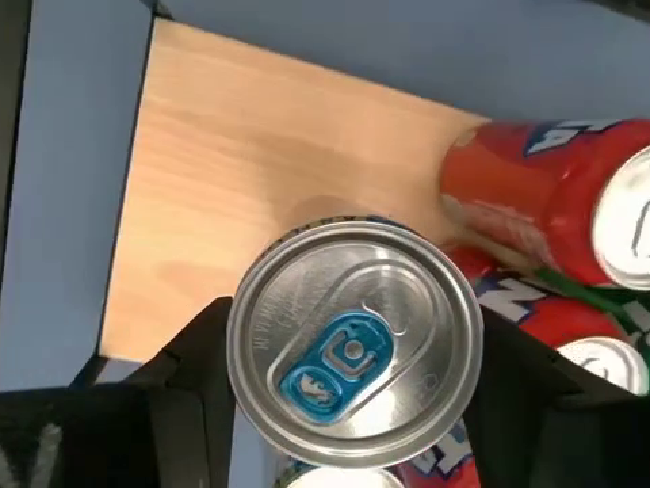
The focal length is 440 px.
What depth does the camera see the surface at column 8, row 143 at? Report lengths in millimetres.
104 millimetres

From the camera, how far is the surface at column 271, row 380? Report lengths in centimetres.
8.6 centimetres

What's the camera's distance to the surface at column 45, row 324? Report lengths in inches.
11.5 inches

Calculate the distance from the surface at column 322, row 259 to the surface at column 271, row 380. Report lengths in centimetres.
2.6 centimetres

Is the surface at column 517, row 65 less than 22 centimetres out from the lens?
no

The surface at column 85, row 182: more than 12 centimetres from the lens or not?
yes

